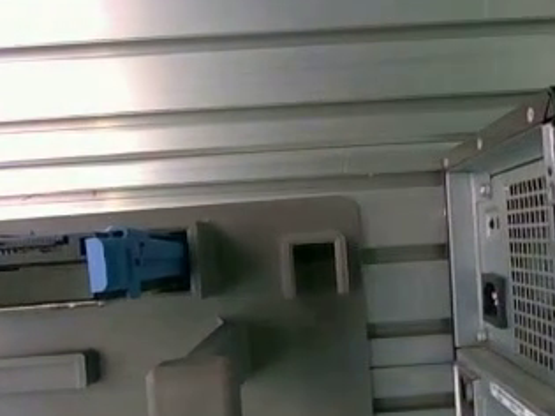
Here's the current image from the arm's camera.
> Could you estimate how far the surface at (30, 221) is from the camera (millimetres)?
374 mm
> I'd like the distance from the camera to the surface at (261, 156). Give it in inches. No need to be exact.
15 in
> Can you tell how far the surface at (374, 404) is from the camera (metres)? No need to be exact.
0.37 m
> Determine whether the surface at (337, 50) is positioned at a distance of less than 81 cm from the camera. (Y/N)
Y
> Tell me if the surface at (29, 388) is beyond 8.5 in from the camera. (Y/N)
Y
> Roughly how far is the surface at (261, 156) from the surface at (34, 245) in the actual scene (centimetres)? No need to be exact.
17 cm
